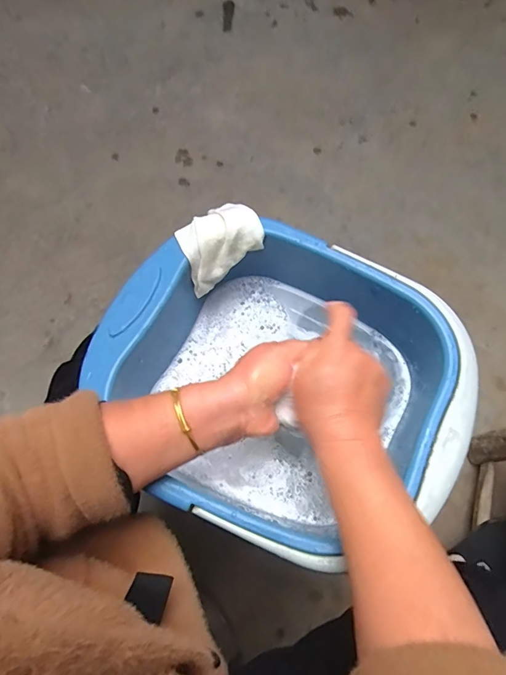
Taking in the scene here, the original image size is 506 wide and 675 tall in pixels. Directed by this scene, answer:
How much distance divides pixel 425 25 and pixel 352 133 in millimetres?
575

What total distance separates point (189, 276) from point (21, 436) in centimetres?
25.1

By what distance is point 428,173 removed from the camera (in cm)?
109.4

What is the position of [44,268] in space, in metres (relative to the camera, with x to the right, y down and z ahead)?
(-0.517, -0.170, 1.026)

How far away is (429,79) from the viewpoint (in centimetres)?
124.2

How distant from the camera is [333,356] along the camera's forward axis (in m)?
0.346

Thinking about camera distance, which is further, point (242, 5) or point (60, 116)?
point (242, 5)

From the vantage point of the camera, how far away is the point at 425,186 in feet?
3.527

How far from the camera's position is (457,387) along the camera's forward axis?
0.392 metres

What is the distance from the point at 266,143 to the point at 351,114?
0.893 ft

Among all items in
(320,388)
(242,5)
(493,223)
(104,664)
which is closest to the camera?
(104,664)

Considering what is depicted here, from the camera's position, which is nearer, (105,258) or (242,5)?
(105,258)

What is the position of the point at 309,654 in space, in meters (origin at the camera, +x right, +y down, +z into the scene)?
(0.052, 0.293, 0.384)

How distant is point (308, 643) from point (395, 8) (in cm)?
183.5

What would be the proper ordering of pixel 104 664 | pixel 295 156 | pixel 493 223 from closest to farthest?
pixel 104 664
pixel 493 223
pixel 295 156

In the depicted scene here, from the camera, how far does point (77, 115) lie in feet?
4.171

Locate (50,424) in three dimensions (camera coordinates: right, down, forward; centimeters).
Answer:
(-15.7, 6.7, 32.1)

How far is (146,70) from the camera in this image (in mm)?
1345

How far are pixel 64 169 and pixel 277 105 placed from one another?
2.151 feet

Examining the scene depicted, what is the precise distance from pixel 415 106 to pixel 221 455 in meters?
1.198

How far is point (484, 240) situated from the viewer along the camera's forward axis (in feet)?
3.284

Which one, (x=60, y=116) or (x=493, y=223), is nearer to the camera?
(x=493, y=223)

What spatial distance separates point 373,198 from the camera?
42.06 inches
